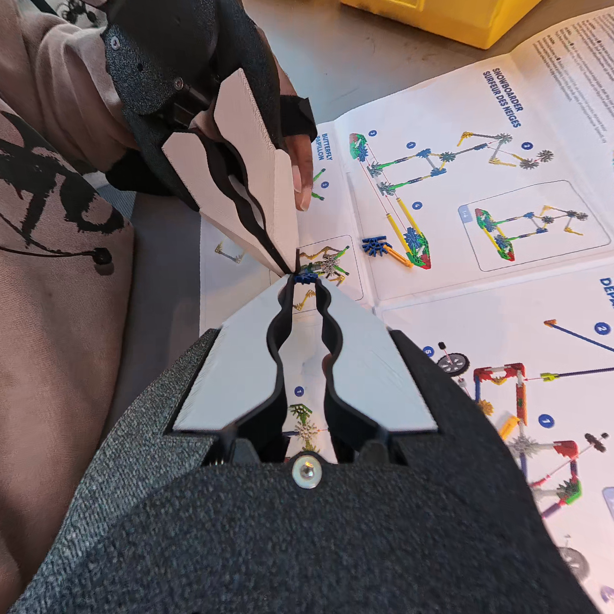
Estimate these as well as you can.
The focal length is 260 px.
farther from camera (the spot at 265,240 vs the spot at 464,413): The spot at 265,240.
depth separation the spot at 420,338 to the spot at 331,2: 0.128 meters.
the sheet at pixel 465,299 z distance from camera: 0.164 meters.
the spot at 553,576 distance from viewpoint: 0.042 meters.
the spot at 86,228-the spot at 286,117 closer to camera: The spot at 286,117.
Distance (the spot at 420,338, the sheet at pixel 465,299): 0.038 meters.
